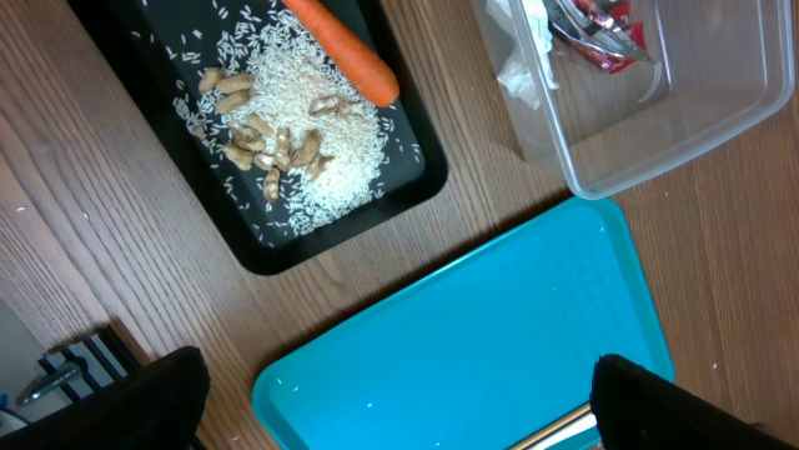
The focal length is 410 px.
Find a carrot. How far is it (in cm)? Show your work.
Position in the image: (365, 69)
Opposite edges: (331, 58), (355, 36)
Size in pixels = sqrt((355 - 331)^2 + (58 - 36)^2) = 33 px
Real size: about 2.4 cm
Distance = focal length * real size / size in pixels = 410 * 2.4 / 33 = 29.8 cm
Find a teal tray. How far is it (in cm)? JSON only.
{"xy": [453, 369], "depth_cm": 43.2}
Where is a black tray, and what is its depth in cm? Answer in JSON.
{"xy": [267, 248], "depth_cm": 35.9}
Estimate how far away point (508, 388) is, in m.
0.452
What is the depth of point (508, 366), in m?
0.444
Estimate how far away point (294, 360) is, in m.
0.393
